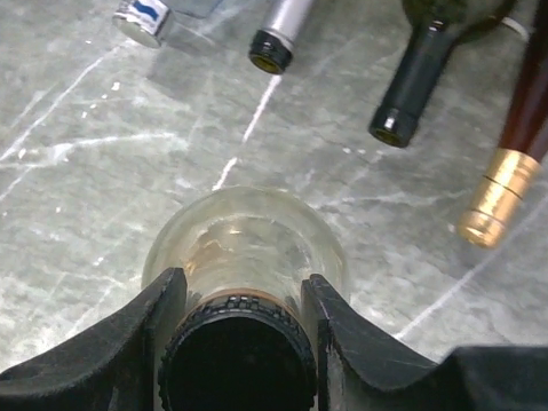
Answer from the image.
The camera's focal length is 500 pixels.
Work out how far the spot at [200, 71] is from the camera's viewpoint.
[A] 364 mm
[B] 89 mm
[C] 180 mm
A
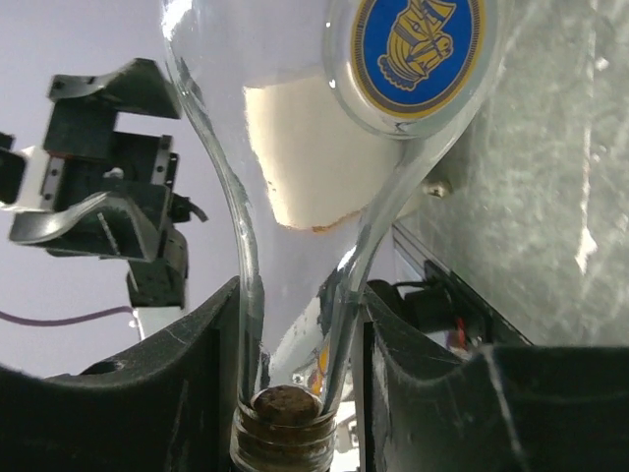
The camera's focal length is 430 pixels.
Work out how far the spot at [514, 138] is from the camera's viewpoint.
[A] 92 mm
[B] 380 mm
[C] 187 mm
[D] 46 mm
B
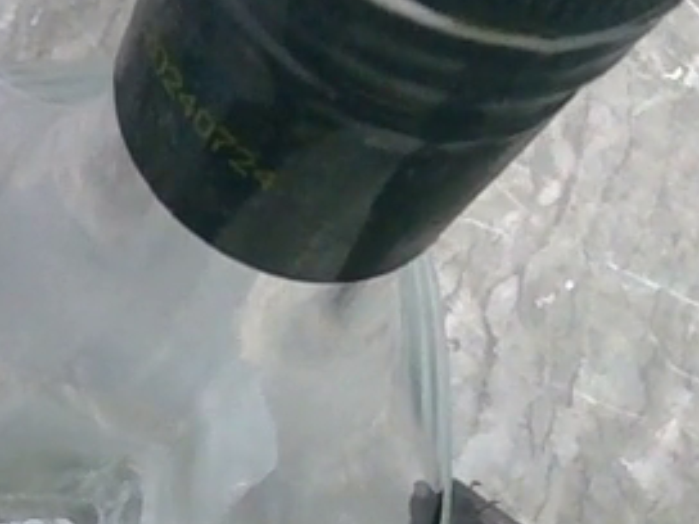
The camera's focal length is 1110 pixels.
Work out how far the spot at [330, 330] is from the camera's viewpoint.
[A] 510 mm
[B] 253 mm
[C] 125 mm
C
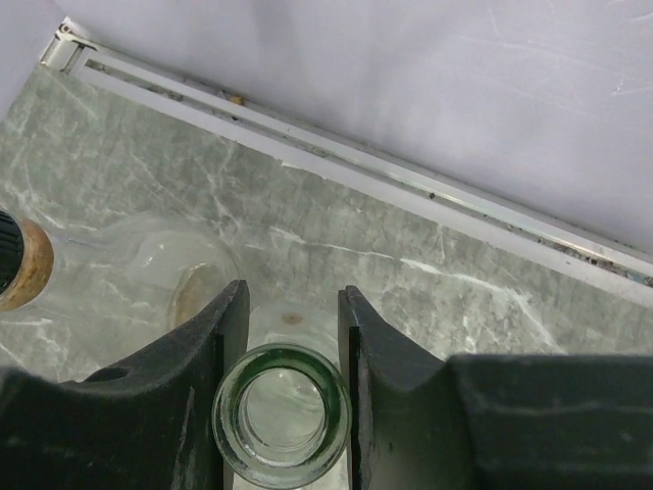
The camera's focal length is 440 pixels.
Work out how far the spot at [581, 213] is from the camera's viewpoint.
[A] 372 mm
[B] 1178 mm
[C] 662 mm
A
